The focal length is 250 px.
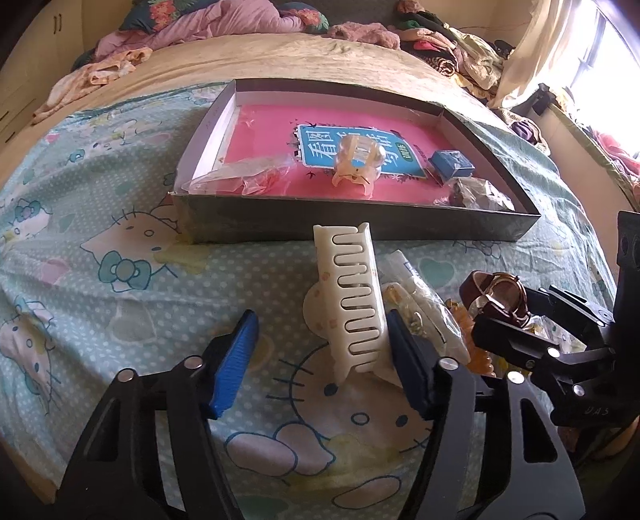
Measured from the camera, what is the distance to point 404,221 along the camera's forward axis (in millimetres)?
143

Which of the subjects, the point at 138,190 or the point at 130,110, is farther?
the point at 130,110

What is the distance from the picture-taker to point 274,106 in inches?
10.17

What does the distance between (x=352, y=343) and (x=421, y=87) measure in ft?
2.250

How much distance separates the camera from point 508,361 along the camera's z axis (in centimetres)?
8.9

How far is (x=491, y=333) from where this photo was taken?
0.331ft

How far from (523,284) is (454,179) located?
0.118 m

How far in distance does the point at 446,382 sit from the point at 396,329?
34 mm

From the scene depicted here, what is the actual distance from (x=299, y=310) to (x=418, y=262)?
84 mm

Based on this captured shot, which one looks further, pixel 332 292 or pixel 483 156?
pixel 483 156

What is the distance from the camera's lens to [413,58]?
0.899 metres

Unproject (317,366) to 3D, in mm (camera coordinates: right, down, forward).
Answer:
(-1, 56, 114)

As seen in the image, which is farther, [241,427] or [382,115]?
[382,115]

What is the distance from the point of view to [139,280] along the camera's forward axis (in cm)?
11.3

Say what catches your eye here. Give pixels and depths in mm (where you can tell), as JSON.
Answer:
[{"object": "clear packet", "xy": [424, 304]}, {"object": "patterned bedsheet", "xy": [120, 223], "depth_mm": 138}, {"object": "tray", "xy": [360, 219]}]

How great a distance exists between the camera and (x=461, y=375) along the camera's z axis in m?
0.065

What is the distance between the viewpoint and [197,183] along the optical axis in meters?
0.122

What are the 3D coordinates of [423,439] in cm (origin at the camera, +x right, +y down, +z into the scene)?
(5.6, 10.0, 9.6)
